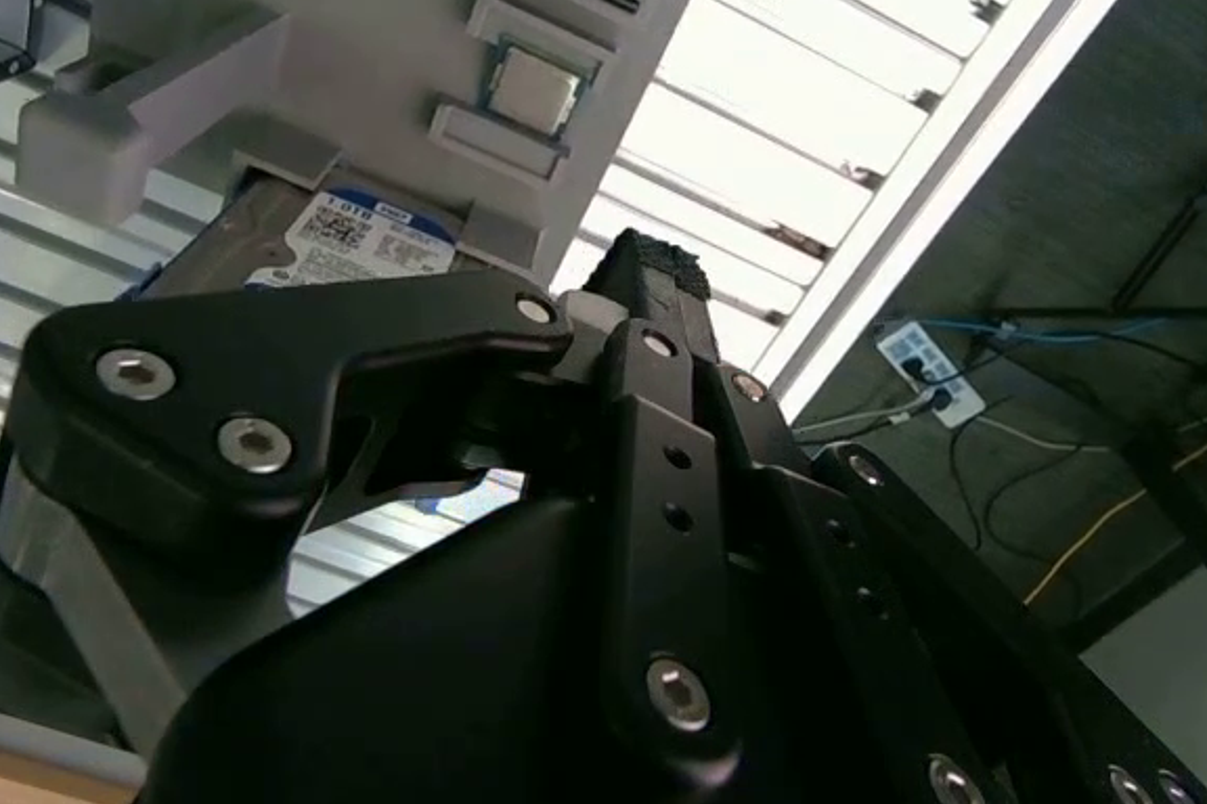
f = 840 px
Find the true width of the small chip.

0.033 m.

